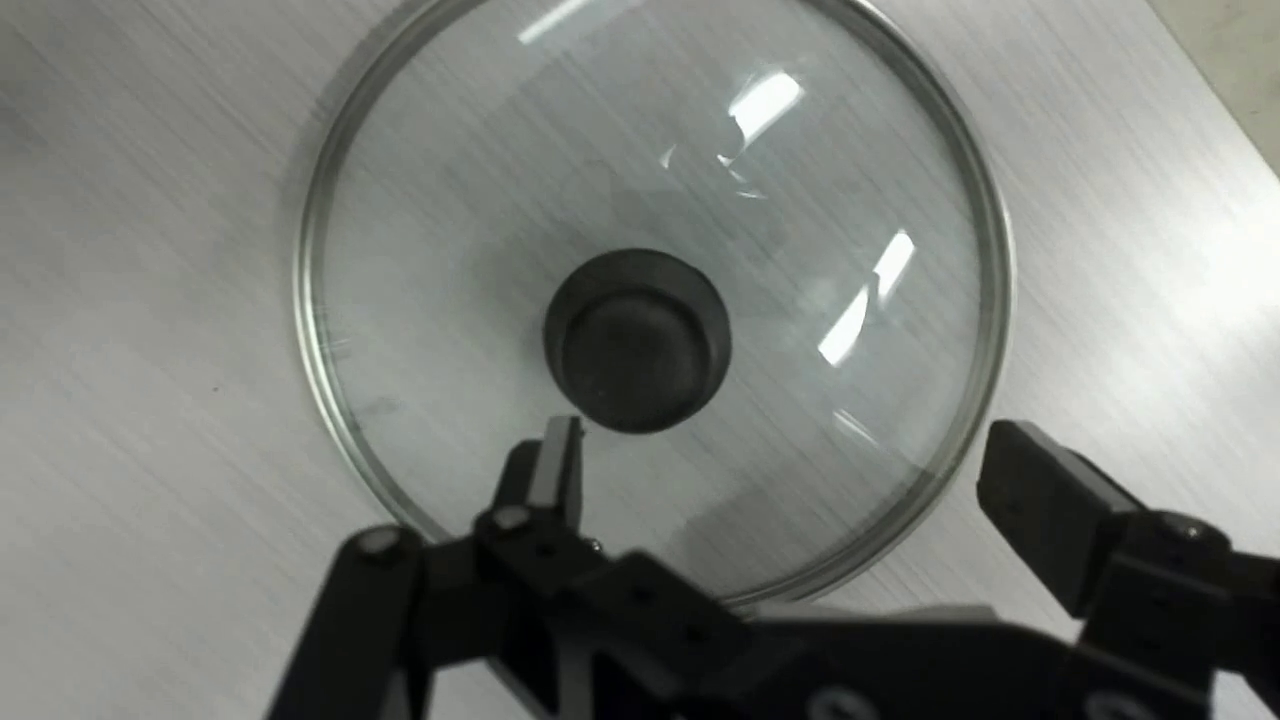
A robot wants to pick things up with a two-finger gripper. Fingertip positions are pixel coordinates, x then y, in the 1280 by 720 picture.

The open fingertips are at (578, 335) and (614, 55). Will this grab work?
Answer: No

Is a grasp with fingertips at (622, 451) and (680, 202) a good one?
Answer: Yes

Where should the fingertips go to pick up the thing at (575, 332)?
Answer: [[523, 294], [749, 365]]

